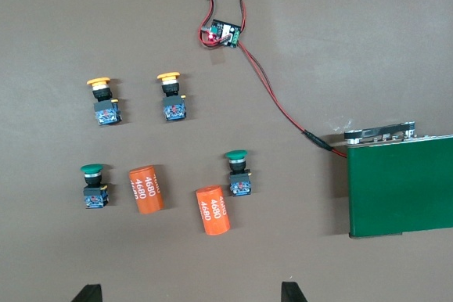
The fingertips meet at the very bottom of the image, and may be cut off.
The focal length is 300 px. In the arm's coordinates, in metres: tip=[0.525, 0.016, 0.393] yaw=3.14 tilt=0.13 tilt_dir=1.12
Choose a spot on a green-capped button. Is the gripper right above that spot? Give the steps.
Green-capped button: pixel (237, 154)
Going straight down, the gripper lands at: (219, 165)
Offset right in the picture ≈ 0.033 m
Offset up in the picture ≈ 0.023 m
Picture right, in the arm's axes = (cos(yaw), sin(yaw)) = (cos(3.14), sin(3.14)) = (-1.000, 0.002)
Picture up, in the arm's axes = (-sin(yaw), cos(yaw)) = (-0.002, -1.000)
Move = offset right × picture right + offset up × picture up = 0.033 × (-1.000, 0.002) + 0.023 × (-0.002, -1.000) = (-0.033, -0.023) m
Goal = tip + move = (0.525, 0.016) + (-0.033, -0.023) = (0.492, -0.007) m
Length of the move = √((-0.033)² + (-0.023)²) = 0.040 m
Lined up (within 0.02 m)? 0.040 ≥ 0.02, so no
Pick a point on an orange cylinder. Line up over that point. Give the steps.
Orange cylinder: pixel (143, 181)
Going straight down, the gripper lands at: (219, 165)
Offset right in the picture ≈ -0.131 m
Offset up in the picture ≈ -0.021 m
Picture right, in the arm's axes = (cos(yaw), sin(yaw)) = (cos(3.14), sin(3.14)) = (-1.000, 0.002)
Picture up, in the arm's axes = (-sin(yaw), cos(yaw)) = (-0.002, -1.000)
Move = offset right × picture right + offset up × picture up = -0.131 × (-1.000, 0.002) + (-0.021) × (-0.002, -1.000) = (0.131, 0.021) m
Goal = tip + move = (0.525, 0.016) + (0.131, 0.021) = (0.656, 0.037) m
Length of the move = √(0.131² + 0.021²) = 0.133 m
Lined up already (within 0.02 m)? 0.133 ≥ 0.02, so no
